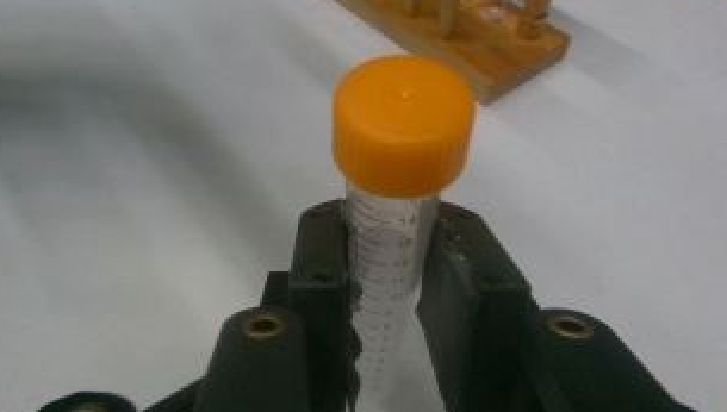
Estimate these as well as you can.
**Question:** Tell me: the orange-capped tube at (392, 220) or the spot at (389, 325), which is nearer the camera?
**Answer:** the orange-capped tube at (392, 220)

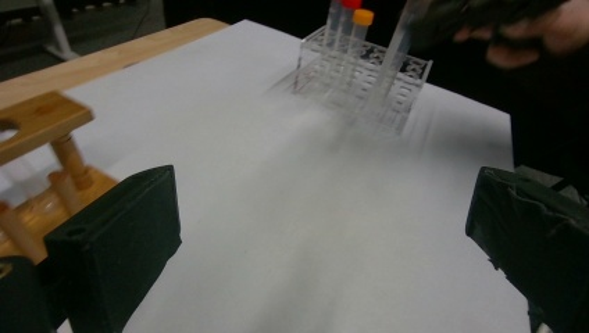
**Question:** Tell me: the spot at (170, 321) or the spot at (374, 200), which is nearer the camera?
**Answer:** the spot at (170, 321)

